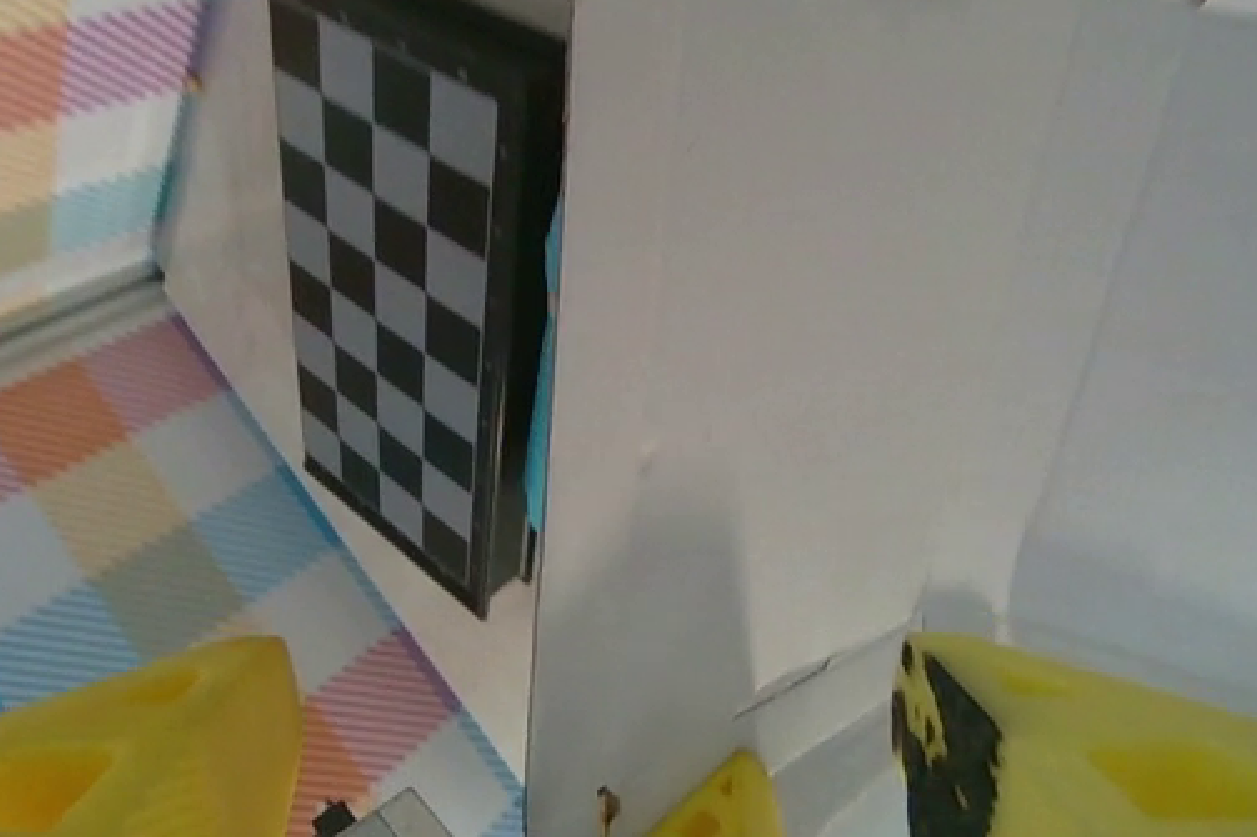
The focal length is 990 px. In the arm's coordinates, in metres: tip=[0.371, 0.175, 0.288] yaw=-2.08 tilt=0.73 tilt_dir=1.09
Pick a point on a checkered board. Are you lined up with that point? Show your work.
Checkered board: pixel (418, 106)
Going straight down, the gripper lands at: (1239, 102)
Gap right in the image ≈ -0.306 m
Gap up in the image ≈ -0.044 m
Image right, in the arm's axes = (cos(yaw), sin(yaw)) = (cos(-2.08), sin(-2.08)) = (-0.487, -0.873)
Image up, in the arm's axes = (-sin(yaw), cos(yaw)) = (0.873, -0.487)
Move = gap right × image right + gap up × image up = -0.306 × (-0.487, -0.873) + (-0.044) × (0.873, -0.487) = (0.111, 0.289) m
New position = tip + move = (0.371, 0.175) + (0.111, 0.289) = (0.482, 0.464) m
Distance to move = √(0.111² + 0.289²) = 0.310 m
Lined up (within 0.02 m)? 0.310 ≥ 0.02, so no
